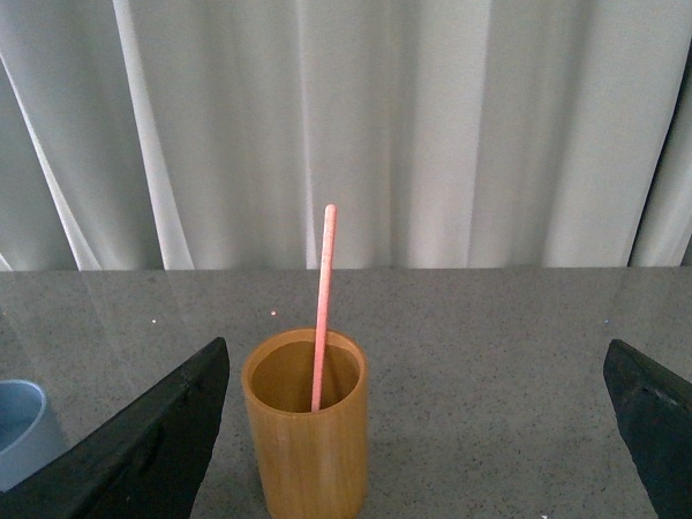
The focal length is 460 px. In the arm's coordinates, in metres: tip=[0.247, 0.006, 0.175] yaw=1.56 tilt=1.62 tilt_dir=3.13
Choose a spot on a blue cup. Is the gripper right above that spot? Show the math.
Blue cup: at (31, 438)
Spot straight below the gripper: below the image
Error right in the image ≈ -0.224 m
Error up in the image ≈ 0.121 m
Image right, in the arm's axes = (cos(yaw), sin(yaw)) = (cos(1.56), sin(1.56)) = (0.011, 1.000)
Image up, in the arm's axes = (-sin(yaw), cos(yaw)) = (-1.000, 0.011)
Move = error right × image right + error up × image up = -0.224 × (0.011, 1.000) + 0.121 × (-1.000, 0.011) = (-0.123, -0.223) m
New position = tip + move = (0.247, 0.006) + (-0.123, -0.223) = (0.124, -0.217) m
Distance to move = √((-0.123)² + (-0.223)²) = 0.255 m
Lined up (within 0.02 m)? 0.255 ≥ 0.02, so no
